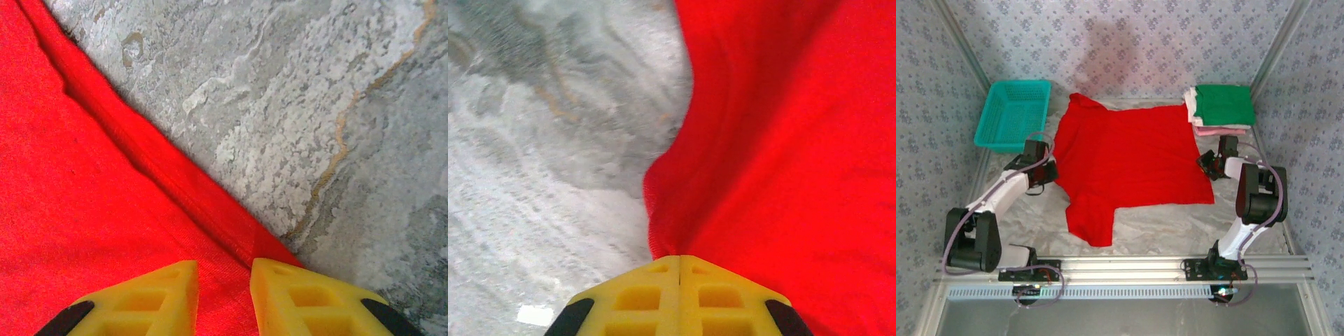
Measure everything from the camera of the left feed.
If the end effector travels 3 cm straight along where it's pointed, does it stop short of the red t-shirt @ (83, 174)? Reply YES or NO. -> YES
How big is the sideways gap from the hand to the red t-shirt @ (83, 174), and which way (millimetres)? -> left by 71
